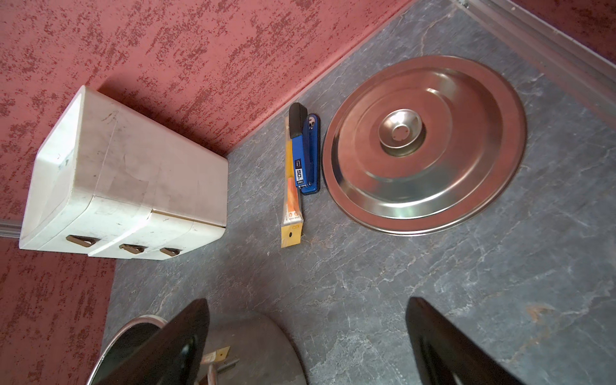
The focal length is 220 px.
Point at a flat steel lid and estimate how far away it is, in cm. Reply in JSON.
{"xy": [423, 143], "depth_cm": 28.8}
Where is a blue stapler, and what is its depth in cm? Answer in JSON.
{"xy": [308, 152], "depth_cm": 37.2}
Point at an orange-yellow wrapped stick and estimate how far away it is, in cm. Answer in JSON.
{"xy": [290, 187], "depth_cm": 38.9}
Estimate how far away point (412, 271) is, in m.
0.27
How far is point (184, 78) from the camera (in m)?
0.42
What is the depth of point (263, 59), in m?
0.43
